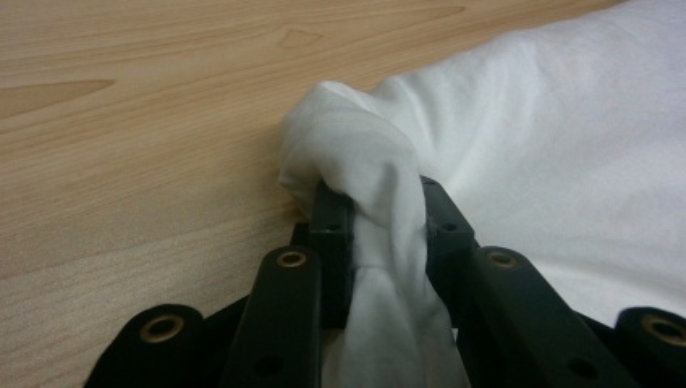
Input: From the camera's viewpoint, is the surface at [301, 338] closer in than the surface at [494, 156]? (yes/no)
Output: Yes.
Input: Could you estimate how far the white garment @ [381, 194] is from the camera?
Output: Roughly 0.084 m.
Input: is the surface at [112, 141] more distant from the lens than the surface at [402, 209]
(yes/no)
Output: Yes.
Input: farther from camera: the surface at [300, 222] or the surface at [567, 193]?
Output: The surface at [567, 193].
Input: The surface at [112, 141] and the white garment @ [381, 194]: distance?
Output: Roughly 0.089 m.
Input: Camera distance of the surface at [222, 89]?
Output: Roughly 0.131 m.
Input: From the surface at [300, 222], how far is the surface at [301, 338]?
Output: Roughly 0.049 m.
